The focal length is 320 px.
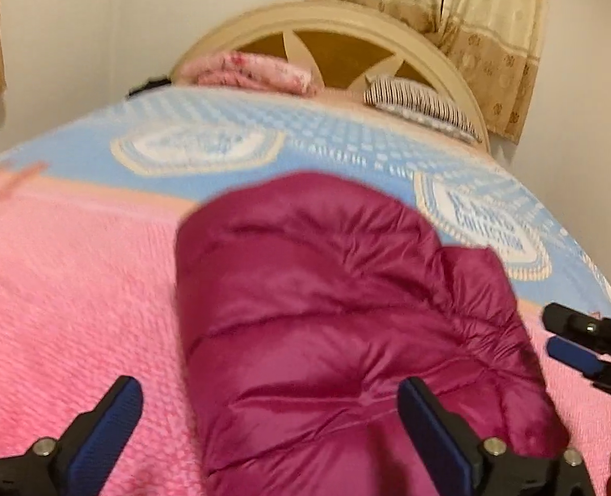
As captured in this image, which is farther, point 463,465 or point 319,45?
point 319,45

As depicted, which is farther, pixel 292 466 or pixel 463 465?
pixel 292 466

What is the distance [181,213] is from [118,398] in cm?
31.0

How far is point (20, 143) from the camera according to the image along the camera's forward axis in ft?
3.659

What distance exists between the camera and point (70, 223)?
0.306 m

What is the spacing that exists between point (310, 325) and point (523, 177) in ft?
7.651

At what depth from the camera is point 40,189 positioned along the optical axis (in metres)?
0.356

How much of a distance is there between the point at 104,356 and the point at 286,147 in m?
0.536

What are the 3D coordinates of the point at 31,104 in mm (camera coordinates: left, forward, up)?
(1381, 1109, 831)

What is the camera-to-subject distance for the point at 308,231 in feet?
0.702

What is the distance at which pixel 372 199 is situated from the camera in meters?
0.242

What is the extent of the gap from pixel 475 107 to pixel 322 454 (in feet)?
6.682

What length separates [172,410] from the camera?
173mm

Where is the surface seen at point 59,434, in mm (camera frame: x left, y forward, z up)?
(153, 132, -114)

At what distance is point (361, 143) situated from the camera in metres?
0.801

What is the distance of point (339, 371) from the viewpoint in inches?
5.56

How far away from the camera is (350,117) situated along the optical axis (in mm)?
1082

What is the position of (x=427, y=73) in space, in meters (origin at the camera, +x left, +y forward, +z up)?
(-0.715, 1.556, 1.009)

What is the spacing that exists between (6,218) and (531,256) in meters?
0.882

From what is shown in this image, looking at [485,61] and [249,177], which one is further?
[485,61]

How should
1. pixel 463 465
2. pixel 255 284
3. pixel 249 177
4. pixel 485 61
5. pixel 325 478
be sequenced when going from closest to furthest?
pixel 463 465, pixel 325 478, pixel 255 284, pixel 249 177, pixel 485 61

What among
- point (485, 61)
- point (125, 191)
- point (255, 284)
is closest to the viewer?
point (255, 284)

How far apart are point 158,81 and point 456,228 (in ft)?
5.870
